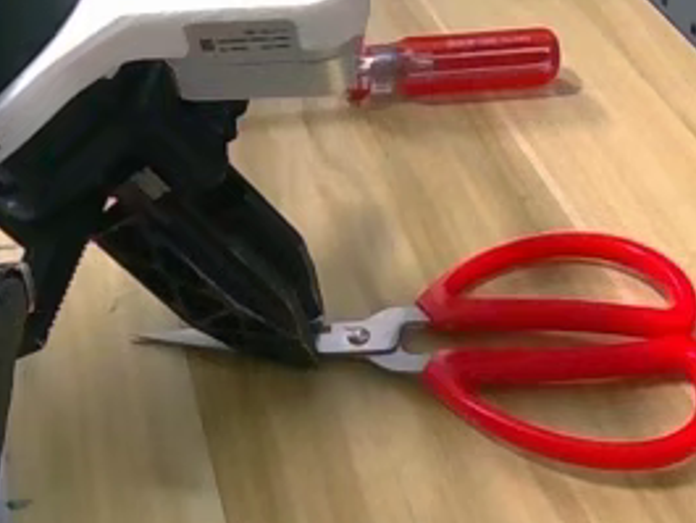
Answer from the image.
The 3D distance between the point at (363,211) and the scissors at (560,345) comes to 8.4 cm.
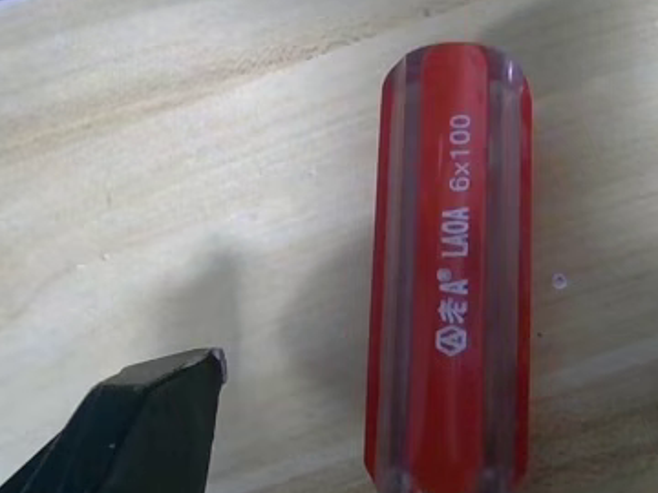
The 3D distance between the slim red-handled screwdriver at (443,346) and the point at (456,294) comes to 0.7 cm.
